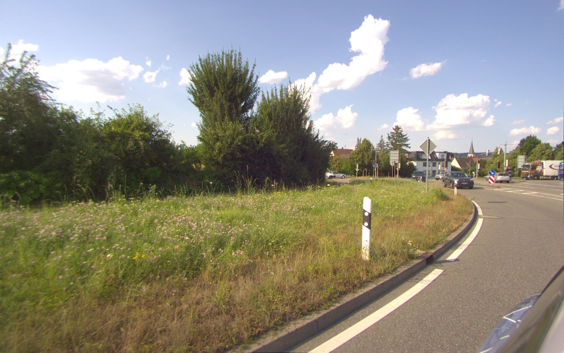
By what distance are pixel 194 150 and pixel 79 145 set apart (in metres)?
5.95

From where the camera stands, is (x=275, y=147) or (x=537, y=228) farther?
(x=275, y=147)

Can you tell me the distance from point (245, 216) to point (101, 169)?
725 cm

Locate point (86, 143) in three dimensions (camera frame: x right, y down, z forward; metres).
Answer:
(-7.07, -1.04, 10.73)

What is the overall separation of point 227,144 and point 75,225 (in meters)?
12.4

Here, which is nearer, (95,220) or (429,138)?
(95,220)

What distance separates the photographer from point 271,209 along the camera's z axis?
681 centimetres

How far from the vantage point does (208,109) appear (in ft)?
62.1

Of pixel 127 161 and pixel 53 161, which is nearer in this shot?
pixel 53 161

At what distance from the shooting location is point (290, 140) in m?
21.4

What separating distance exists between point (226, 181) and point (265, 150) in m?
3.01

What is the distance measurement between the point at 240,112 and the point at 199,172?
610 centimetres

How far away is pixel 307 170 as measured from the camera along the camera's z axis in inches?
950

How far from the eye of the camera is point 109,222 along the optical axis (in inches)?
193

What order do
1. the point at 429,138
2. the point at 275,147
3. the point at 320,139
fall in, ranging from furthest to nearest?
the point at 320,139 > the point at 275,147 > the point at 429,138

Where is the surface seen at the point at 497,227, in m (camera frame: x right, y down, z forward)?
(6.11, 1.47, 8.13)

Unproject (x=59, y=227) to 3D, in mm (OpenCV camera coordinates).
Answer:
(-3221, 767, 4292)

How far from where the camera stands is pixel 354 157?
78430 mm

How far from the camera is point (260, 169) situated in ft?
61.3

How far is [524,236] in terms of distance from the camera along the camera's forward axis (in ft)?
23.0

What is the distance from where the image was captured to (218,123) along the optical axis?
1780cm

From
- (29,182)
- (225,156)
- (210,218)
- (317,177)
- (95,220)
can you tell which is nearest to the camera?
(95,220)

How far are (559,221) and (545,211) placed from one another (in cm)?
328
